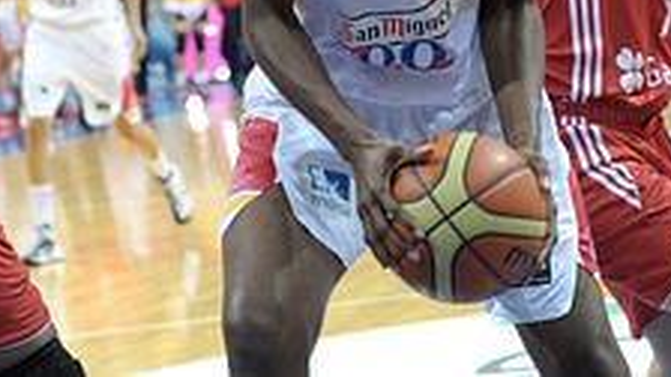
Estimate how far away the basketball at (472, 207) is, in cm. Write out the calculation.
Opposite edges: (472, 132), (472, 303)
Real size ≈ 28.1 cm
Apparent size = 303 - 132 = 171 px
Focal length ≈ 2360 px
Distance from the camera = focal length * real size / apparent size = 2360 * 28.1 / 171 = 387.8 cm
